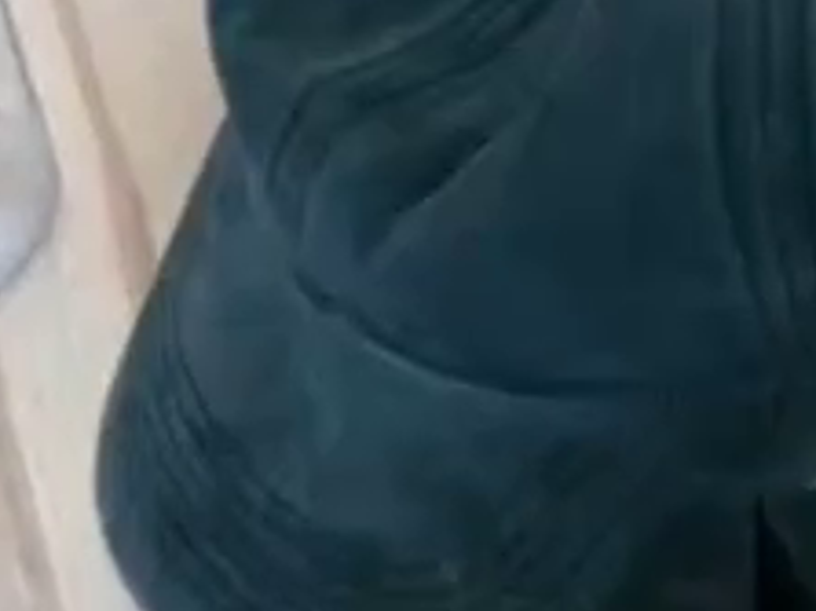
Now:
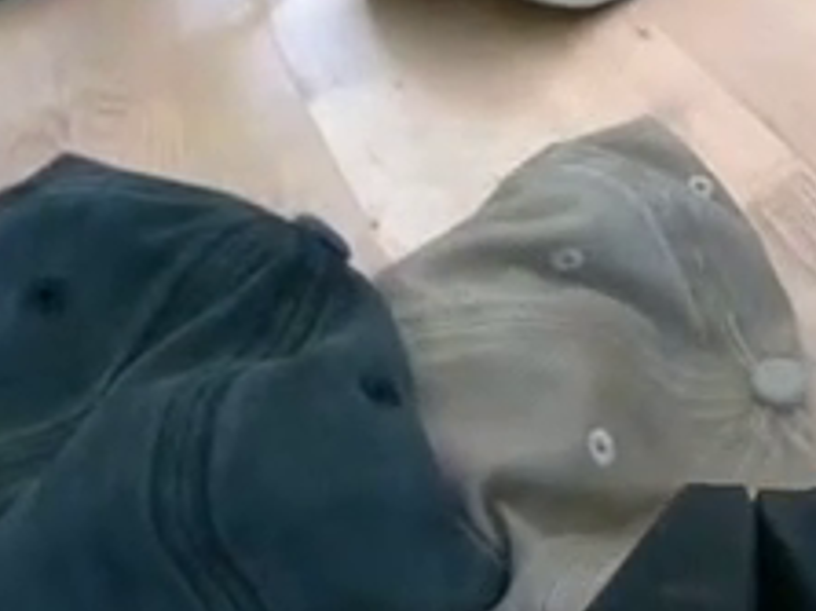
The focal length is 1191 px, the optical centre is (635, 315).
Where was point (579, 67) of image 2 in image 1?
out of view
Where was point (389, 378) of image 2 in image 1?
out of view
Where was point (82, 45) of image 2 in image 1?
out of view
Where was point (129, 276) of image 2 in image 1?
out of view
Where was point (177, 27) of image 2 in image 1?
out of view
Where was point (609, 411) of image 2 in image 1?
out of view
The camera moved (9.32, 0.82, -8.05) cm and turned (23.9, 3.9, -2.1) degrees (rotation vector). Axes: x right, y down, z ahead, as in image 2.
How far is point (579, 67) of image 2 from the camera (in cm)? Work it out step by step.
Match in image 1: out of view, so can't triangulate
Estimated depth: about 48.1 cm
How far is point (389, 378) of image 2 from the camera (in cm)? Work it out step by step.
Match in image 1: out of view, so can't triangulate
Estimated depth: about 25.7 cm
